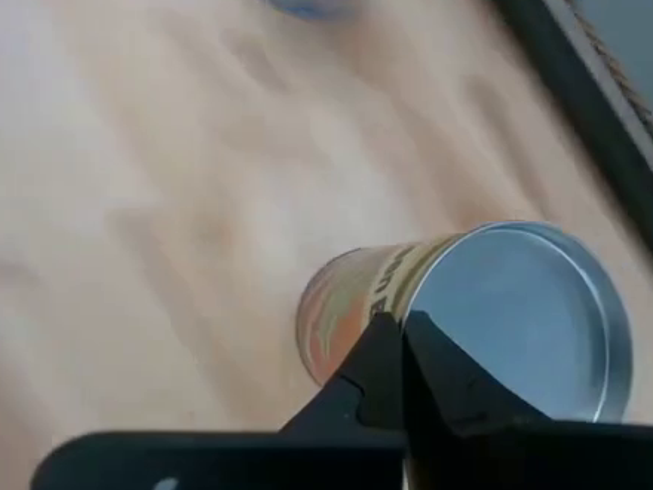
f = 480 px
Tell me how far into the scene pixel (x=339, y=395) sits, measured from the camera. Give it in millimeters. 65 mm
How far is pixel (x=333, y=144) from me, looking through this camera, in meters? 0.258 m
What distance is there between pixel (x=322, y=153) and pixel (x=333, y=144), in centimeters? 0.8 cm
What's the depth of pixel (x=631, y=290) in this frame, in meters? 0.263 m
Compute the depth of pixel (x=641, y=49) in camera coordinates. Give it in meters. 0.302 m
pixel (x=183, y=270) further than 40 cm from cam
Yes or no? no
